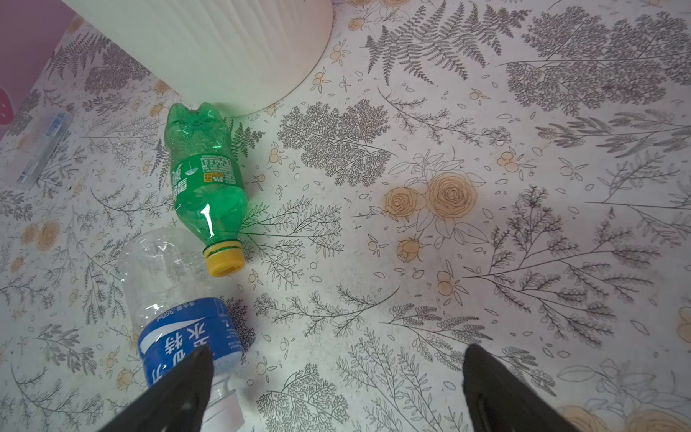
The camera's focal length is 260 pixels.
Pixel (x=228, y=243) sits 8.4 in from the camera.
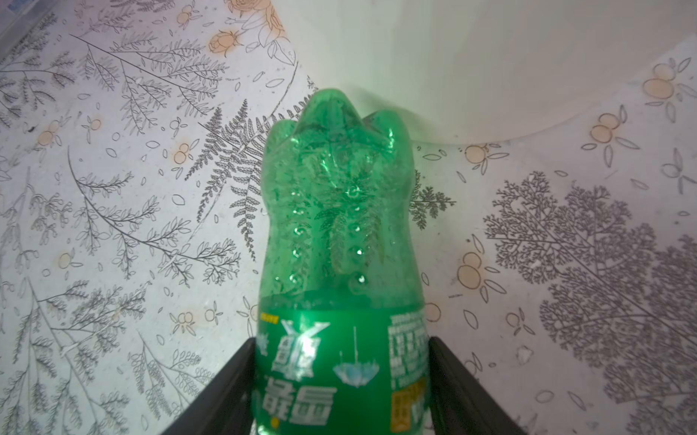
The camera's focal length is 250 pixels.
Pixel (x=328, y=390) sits 2.6 in from the camera.
